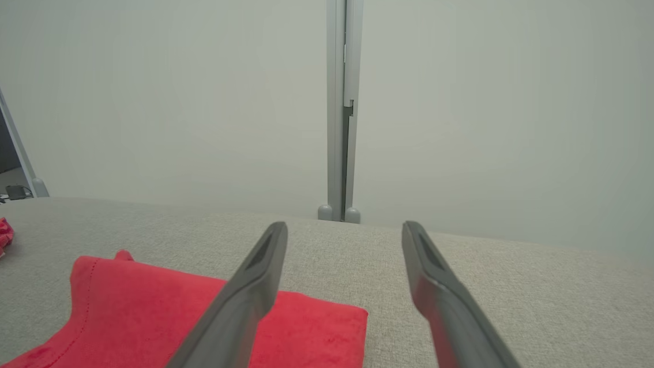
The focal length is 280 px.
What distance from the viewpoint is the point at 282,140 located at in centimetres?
71.5

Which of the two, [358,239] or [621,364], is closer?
[621,364]

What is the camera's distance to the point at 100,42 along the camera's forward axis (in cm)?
73.0

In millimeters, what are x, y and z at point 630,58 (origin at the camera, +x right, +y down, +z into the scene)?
(553, -231, 488)

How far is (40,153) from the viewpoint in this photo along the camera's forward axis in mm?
917

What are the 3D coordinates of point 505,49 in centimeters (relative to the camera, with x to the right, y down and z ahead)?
(33.8, -25.5, 53.8)

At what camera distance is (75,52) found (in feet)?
2.48

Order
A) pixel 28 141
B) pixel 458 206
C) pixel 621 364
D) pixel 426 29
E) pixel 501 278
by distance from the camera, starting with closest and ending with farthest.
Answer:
pixel 621 364
pixel 501 278
pixel 426 29
pixel 458 206
pixel 28 141

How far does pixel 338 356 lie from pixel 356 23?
1.979 ft

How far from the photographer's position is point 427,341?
0.679ft

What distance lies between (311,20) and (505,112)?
0.44m

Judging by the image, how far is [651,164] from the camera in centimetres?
53.2

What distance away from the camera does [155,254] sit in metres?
0.32

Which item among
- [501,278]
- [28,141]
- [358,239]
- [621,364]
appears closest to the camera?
[621,364]

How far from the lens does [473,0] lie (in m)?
0.53

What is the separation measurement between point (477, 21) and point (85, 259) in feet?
2.18

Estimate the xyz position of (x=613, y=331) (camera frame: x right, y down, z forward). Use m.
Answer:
(0.243, 0.125, 0.215)

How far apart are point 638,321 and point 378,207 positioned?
52.1 centimetres

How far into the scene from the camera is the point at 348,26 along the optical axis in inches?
23.45

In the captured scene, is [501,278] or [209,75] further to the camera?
[209,75]

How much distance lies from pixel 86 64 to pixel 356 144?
28.71 inches

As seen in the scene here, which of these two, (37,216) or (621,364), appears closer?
(621,364)

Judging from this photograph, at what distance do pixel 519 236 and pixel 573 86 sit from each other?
33.6 cm
